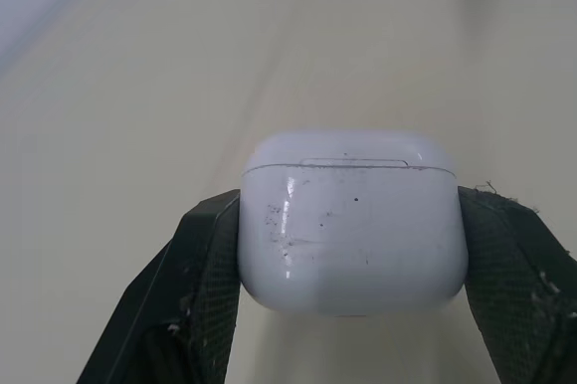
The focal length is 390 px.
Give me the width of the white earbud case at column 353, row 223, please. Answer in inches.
Around 1.9 in across.

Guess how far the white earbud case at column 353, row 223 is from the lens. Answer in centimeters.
Looks like 7.9 cm.

